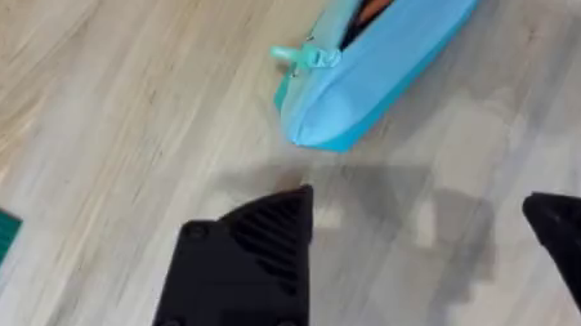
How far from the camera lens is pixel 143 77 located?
0.410 metres

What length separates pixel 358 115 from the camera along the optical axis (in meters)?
0.352

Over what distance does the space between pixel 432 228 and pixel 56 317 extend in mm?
314

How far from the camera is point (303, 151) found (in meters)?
0.393

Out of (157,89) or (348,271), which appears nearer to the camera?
(348,271)

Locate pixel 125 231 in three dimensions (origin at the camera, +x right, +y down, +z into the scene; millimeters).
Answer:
(-135, 56, 392)

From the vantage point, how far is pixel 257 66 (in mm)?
405

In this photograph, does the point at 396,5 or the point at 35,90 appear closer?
the point at 396,5

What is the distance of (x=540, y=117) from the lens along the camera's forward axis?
384mm

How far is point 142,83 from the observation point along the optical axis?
1.343ft

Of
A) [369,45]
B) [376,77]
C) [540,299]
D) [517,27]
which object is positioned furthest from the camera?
[517,27]

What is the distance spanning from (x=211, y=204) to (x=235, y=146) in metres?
0.052

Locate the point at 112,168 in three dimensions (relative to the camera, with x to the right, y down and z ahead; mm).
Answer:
(-148, 5, 400)

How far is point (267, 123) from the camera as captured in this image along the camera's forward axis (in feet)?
1.305

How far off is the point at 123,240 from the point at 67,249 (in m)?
0.046

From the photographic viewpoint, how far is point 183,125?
15.82 inches

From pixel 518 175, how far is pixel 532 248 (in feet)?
0.195
